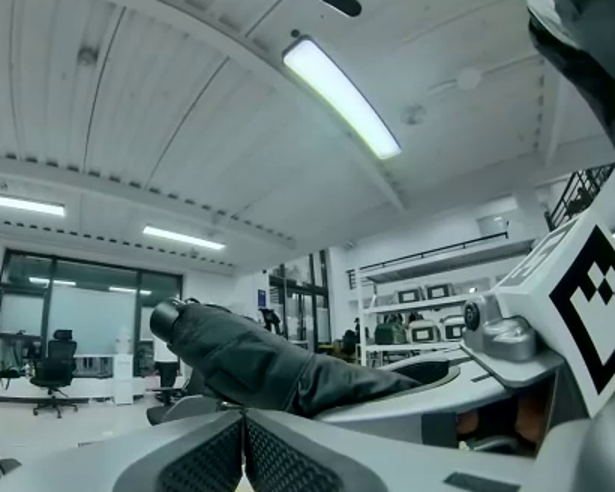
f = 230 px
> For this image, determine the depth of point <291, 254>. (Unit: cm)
The depth is 448.6 centimetres.
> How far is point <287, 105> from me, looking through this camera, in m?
Maybe 1.842 metres.
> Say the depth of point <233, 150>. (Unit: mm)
Somewhere near 2183 millimetres.
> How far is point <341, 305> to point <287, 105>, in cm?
Roughly 568.1 centimetres.
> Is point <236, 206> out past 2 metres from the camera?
Yes.
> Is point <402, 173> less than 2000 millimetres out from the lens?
No.
